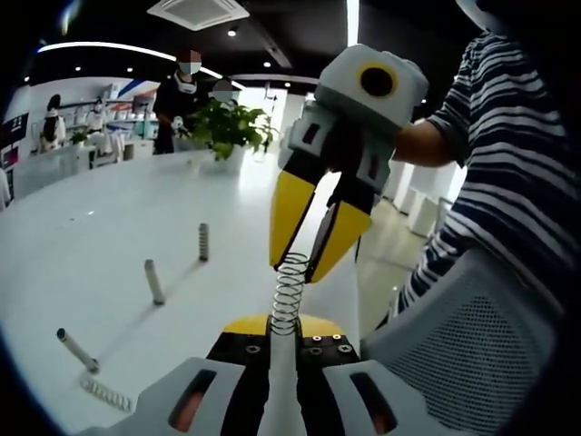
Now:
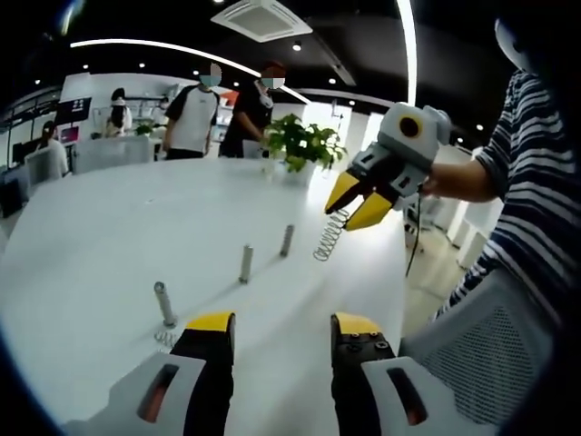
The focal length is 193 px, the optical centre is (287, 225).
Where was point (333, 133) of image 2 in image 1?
[262, 113]
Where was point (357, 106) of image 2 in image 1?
[292, 88]
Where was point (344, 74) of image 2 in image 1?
[280, 56]
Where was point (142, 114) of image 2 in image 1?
[77, 122]
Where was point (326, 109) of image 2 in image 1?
[260, 93]
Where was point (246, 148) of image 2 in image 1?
[175, 142]
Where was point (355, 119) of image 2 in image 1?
[290, 101]
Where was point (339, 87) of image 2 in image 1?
[274, 70]
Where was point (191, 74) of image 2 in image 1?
[125, 72]
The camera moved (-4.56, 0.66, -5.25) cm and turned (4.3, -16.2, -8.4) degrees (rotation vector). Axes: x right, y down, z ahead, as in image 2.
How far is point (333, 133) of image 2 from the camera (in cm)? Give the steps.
Match in image 1: (262, 113)
Lens distortion: too large to triangulate
Depth by eye ≈ 77.1 cm
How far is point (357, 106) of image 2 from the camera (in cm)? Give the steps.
Match in image 1: (292, 88)
Lens distortion: too large to triangulate
Depth by eye ≈ 422.3 cm
